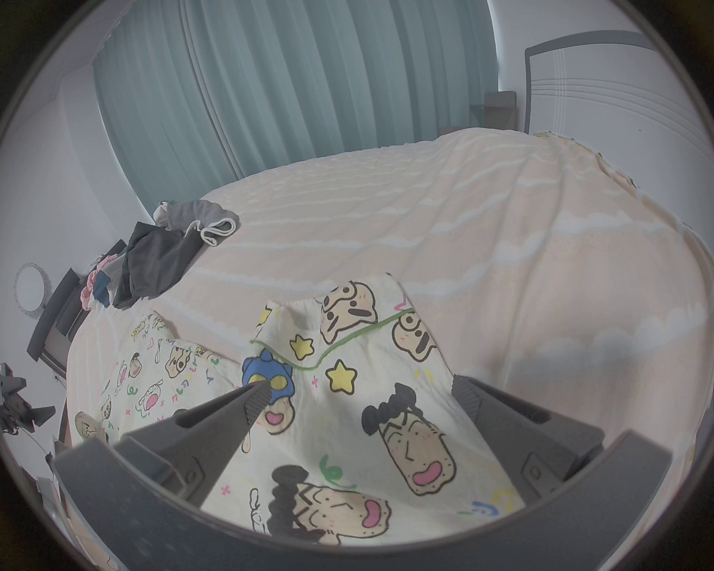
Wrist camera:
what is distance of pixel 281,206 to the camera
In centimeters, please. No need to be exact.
around 43cm
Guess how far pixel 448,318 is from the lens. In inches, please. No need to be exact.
around 4in
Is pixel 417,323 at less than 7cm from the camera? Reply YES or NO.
NO
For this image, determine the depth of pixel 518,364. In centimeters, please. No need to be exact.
around 7cm
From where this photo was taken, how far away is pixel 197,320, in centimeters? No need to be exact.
around 21cm
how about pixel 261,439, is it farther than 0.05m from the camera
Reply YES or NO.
YES
